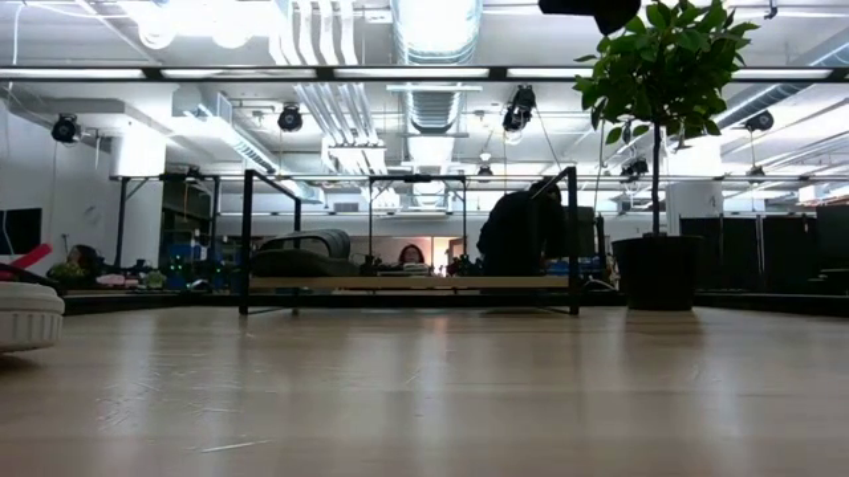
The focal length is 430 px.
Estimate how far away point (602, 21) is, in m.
0.416
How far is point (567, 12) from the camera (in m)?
0.352
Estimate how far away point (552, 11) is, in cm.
34.7
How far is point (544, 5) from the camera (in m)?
0.344
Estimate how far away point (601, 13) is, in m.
0.359
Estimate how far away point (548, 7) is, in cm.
34.4
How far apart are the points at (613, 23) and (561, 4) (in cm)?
7.9
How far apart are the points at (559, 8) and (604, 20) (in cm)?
10.1
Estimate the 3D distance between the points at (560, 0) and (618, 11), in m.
0.053
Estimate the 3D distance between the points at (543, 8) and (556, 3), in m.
0.011
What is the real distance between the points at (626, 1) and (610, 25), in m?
0.048
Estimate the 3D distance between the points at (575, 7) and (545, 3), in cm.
2.4
